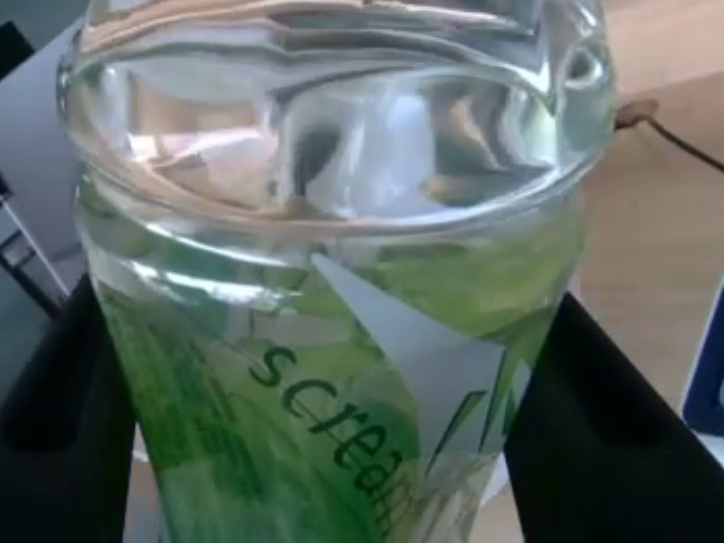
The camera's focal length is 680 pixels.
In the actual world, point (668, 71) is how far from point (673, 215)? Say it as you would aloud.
two hundred fifteen millimetres
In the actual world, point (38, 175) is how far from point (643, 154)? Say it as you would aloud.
eight hundred ninety-four millimetres
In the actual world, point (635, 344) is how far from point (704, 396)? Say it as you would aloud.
one hundred fifty-one millimetres
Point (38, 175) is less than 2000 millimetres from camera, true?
yes
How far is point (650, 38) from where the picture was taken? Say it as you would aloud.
six hundred seventy-three millimetres
